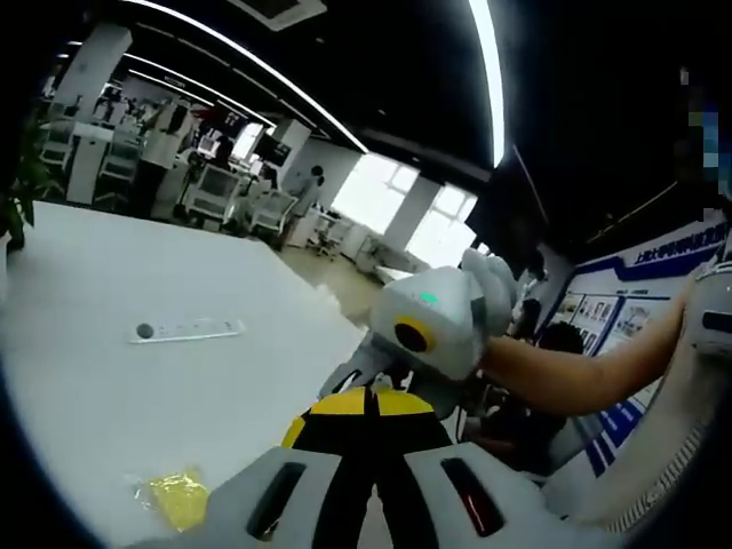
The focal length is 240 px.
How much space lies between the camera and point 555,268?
11.808 feet

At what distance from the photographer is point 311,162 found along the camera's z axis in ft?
19.637

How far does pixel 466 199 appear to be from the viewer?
464.8cm

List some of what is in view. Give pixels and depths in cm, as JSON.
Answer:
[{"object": "white strip", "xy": [185, 332], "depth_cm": 38.3}]

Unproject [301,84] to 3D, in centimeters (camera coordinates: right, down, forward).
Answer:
(-119.1, -327.5, 307.1)

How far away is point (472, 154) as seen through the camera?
346.6 centimetres

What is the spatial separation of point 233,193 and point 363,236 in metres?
3.273

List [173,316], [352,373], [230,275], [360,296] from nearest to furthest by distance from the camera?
[352,373] → [173,316] → [230,275] → [360,296]

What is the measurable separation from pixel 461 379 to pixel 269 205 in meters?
3.119

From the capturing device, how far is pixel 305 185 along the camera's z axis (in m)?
3.349

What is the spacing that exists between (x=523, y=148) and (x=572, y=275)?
105.30 inches

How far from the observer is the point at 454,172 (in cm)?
409.9

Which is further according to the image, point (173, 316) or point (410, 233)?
point (410, 233)

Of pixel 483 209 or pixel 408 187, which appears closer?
pixel 483 209

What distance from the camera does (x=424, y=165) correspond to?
15.288 ft

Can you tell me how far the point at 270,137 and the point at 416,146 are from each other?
2695mm

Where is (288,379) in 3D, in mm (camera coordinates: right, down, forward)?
(-176, 223, 464)

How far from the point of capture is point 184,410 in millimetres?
245
